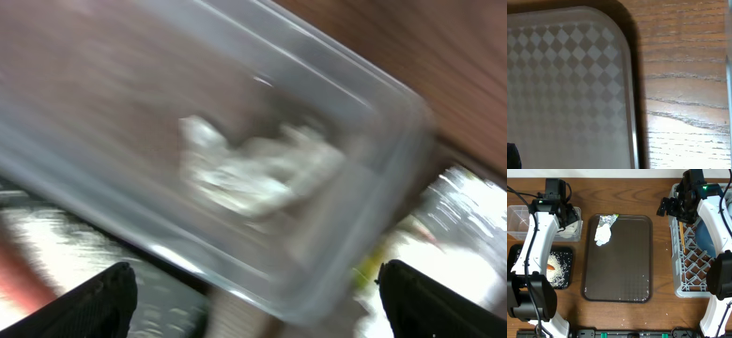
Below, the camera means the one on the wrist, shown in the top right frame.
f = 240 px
Operator: Tell me the distance between point (x=668, y=55) and point (x=597, y=84). Give it in meters.
Robot: 0.08
Operator: Identify the one closer to the camera: point (x=543, y=114) or point (x=597, y=84).
Robot: point (x=597, y=84)
Operator: how far apart point (x=649, y=134) and point (x=618, y=95)
Give it in meters.
Robot: 0.05
Operator: Work out how far point (x=668, y=55) is from the camera's viewpoint. Give it in meters.
Robot: 0.21
Operator: how far between point (x=543, y=114) and point (x=677, y=85)
Give it in meters.
Robot: 0.16
Operator: depth of point (x=649, y=134)
Give it in meters.
Robot: 0.24
